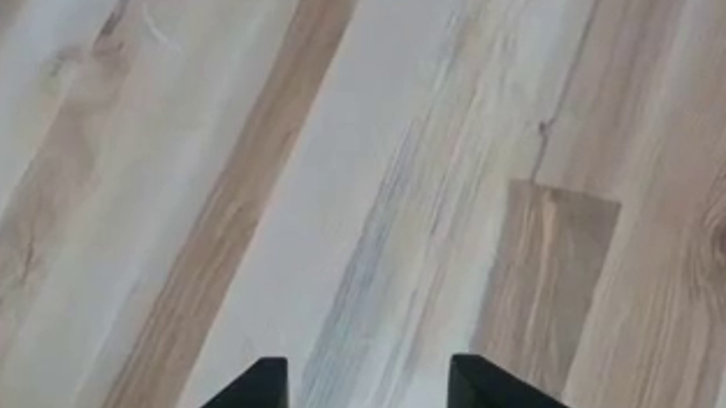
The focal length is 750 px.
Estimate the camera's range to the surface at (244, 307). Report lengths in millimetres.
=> 290 millimetres.
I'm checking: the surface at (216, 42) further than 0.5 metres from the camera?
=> No.
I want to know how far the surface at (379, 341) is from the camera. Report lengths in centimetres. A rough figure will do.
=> 27 centimetres.
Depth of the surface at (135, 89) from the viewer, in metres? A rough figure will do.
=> 0.36 metres.
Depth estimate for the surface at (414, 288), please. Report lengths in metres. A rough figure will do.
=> 0.28 metres.
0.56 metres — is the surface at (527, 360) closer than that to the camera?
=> Yes.
